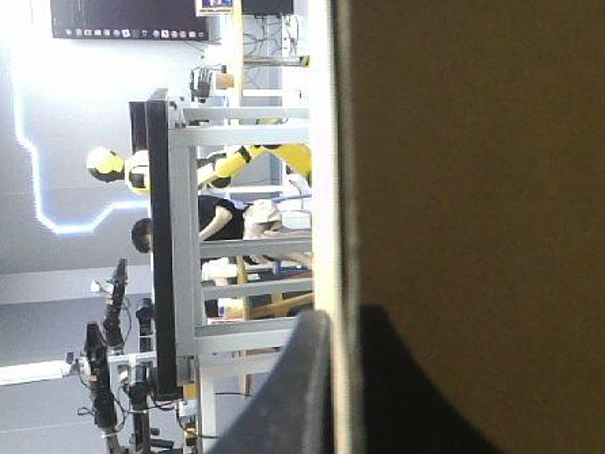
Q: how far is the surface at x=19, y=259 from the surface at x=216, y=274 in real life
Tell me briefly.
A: approx 10.0 feet
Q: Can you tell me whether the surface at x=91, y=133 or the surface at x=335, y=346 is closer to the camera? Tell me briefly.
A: The surface at x=335, y=346 is closest.
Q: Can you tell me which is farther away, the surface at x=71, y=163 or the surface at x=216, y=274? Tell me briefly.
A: The farther one is the surface at x=71, y=163.
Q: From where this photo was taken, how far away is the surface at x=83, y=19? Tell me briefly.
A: 16.2 feet.
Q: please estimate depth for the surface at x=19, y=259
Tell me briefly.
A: I'd say 18.1 feet.
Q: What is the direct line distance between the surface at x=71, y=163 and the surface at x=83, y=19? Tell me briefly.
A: It comes to 3.6 feet.
